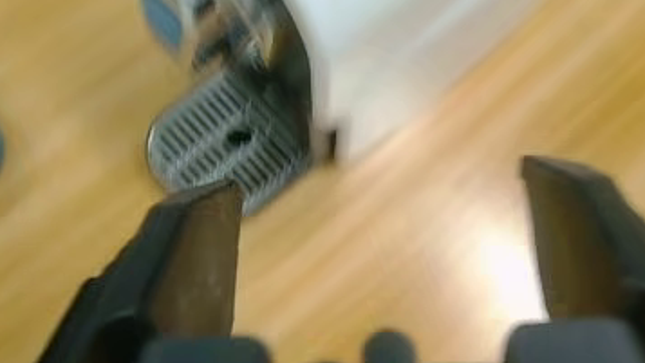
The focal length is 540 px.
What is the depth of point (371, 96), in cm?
26.3
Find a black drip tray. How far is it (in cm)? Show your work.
Location: (223, 132)
Opposite edges: (183, 98), (266, 201)
Size in pixels = sqrt((266 - 183)**2 + (201 - 98)**2) = 132 px
Actual size ~ 8.2 cm
Depth = focal length * actual size / size in pixels = 540 * 8.2 / 132 = 33.5 cm
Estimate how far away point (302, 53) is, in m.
0.197
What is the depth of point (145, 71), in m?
0.357
